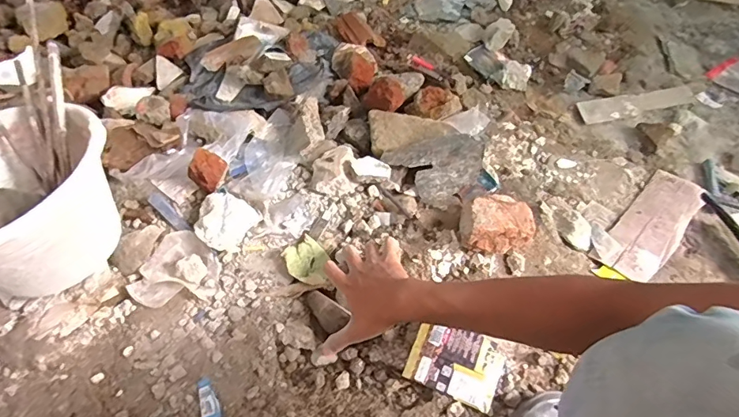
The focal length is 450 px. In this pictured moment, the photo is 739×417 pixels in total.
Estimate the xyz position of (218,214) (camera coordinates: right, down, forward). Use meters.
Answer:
(-0.215, 0.008, 0.648)

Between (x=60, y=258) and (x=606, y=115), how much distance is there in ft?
3.042

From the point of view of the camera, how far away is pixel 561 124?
866 millimetres

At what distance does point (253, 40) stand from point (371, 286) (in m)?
0.562

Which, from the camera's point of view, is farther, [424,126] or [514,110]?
[514,110]

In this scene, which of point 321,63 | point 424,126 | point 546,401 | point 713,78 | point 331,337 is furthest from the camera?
point 713,78

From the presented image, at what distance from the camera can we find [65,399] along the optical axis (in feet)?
1.826

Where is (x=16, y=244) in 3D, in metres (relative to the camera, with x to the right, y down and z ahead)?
(-0.375, 0.038, 0.491)

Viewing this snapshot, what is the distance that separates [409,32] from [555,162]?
427 millimetres

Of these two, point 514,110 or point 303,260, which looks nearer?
point 303,260

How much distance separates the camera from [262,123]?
31.52 inches

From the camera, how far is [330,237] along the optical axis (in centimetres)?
70.7

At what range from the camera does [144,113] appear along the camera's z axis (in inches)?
31.19

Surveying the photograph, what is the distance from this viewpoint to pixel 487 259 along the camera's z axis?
688 millimetres

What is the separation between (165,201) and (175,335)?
0.654ft

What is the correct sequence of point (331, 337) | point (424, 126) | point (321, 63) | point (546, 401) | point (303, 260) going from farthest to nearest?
point (321, 63), point (424, 126), point (303, 260), point (331, 337), point (546, 401)

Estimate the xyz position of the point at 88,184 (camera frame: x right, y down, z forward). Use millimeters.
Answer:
(-359, -31, 587)

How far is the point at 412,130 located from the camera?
76.0 centimetres

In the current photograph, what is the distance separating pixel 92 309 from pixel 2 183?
0.225 metres

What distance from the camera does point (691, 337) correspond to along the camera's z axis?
0.176 m

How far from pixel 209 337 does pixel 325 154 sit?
1.091 ft

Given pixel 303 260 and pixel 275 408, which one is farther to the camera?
pixel 303 260

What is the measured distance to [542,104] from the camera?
0.896 m
